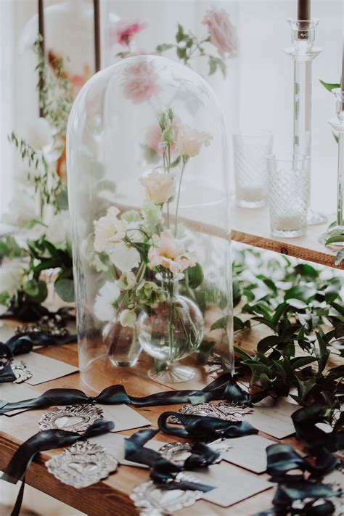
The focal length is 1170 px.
To fit around the glass dome at pixel (149, 226), the fingers should spread 0.2 metres.
Between the glass dome at pixel (149, 226) and the glass candle holder at pixel (288, 194), the bigger item is the glass dome.
Of the round glass vase at pixel (171, 332) and the crystal candlestick holder at pixel (303, 92), the object with the longer maximum extent is the crystal candlestick holder.
